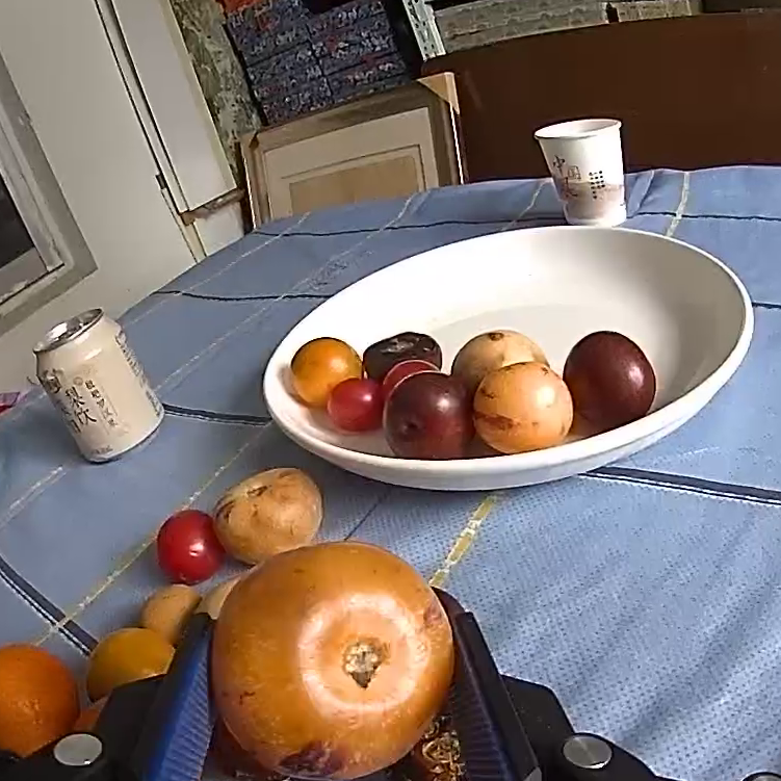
> If this photo were rotated 360 degrees, which side would the paper cup be on, left or right?
right
> If the camera may only move in a straight line, which of the paper cup or the tan-orange round fruit at 334,639 is the longer trip to bump?
the paper cup
> If a person has spotted the paper cup, is looking leftward in the picture the right advice for finding the tan-orange round fruit at 334,639?
yes
> Suppose the white bowl at 553,286 gets bumped leftward in the photo. Does that move it toward the centre?
yes
> If the camera moved only as far as the paper cup is away, would it still fall short of the tan-orange round fruit at 334,639?
no
> Cropping slivers off the image's lower edge, which object is lost sooner, the tan-orange round fruit at 334,639 or the paper cup?
the tan-orange round fruit
